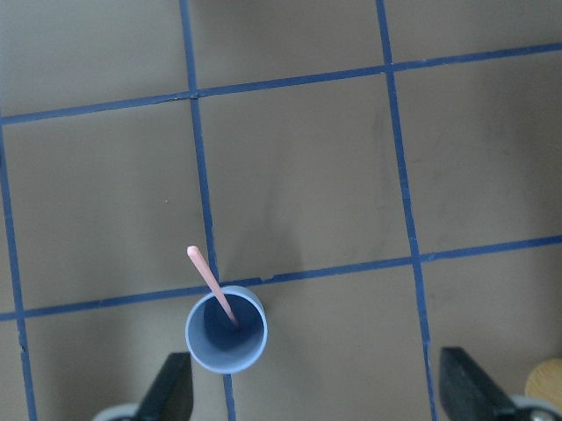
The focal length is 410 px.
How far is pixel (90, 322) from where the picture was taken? About 49 cm.
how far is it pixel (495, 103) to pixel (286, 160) About 27 cm.
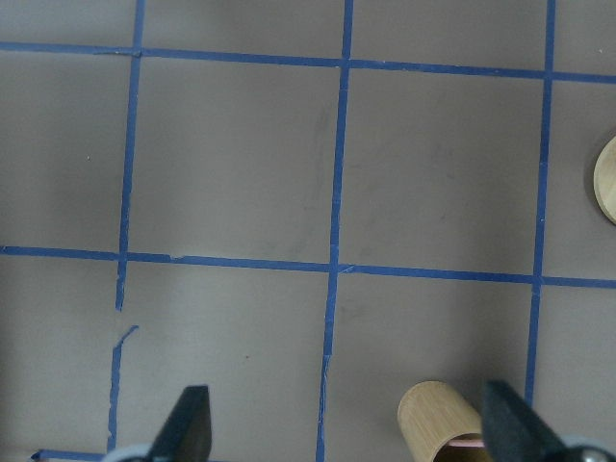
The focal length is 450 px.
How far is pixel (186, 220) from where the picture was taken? About 52 cm.
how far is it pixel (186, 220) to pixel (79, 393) About 24 cm.
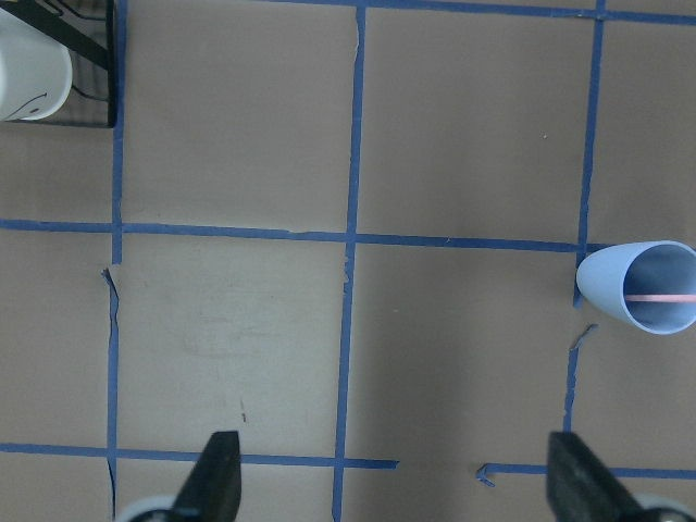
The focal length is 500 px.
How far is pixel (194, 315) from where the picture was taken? About 53 cm.
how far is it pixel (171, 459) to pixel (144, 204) About 27 cm.
